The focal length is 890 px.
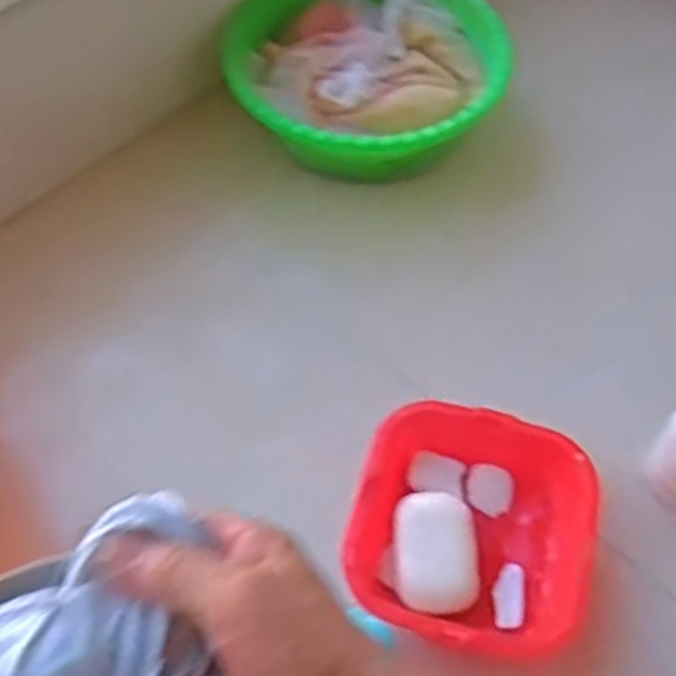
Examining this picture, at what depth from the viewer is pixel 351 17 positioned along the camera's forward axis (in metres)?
1.006

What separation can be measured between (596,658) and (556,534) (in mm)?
103

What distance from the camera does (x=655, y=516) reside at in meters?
0.763

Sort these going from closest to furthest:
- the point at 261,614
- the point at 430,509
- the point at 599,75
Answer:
the point at 261,614 → the point at 430,509 → the point at 599,75

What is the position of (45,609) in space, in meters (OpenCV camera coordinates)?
(-0.104, 0.096, 0.333)

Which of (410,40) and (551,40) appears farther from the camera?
(551,40)

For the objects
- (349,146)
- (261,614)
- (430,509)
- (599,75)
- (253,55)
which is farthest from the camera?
(599,75)

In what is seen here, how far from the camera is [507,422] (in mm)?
767

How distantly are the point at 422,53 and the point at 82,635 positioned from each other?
31.95 inches

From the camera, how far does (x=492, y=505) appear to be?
77.9 cm

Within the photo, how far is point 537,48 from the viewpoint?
116.1 centimetres

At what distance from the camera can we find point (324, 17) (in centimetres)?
100.3

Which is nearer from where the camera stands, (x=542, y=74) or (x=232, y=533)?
(x=232, y=533)

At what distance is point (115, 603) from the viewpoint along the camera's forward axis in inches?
13.28

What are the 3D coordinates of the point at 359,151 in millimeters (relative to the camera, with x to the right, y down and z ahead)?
(22, -186, 877)

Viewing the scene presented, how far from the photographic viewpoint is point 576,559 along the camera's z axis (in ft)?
2.357

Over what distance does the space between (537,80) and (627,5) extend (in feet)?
0.480

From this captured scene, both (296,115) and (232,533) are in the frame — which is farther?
(296,115)

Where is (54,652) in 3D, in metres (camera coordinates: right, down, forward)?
(-0.099, 0.110, 0.329)

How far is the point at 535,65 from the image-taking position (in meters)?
1.160

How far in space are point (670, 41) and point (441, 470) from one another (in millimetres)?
664

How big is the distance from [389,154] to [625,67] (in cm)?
41.5

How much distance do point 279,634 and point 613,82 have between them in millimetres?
966
